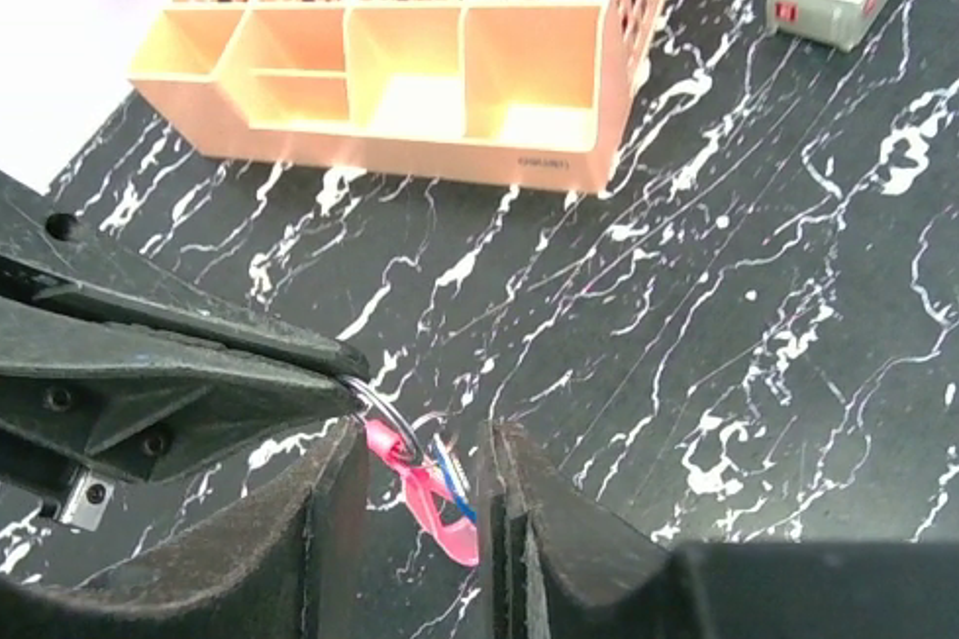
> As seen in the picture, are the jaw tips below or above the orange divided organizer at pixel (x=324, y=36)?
Below.
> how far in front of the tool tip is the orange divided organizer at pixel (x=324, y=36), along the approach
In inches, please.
Approx. 15.6 inches.
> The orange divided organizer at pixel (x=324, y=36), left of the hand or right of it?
Left.
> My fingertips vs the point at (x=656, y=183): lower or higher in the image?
Lower.
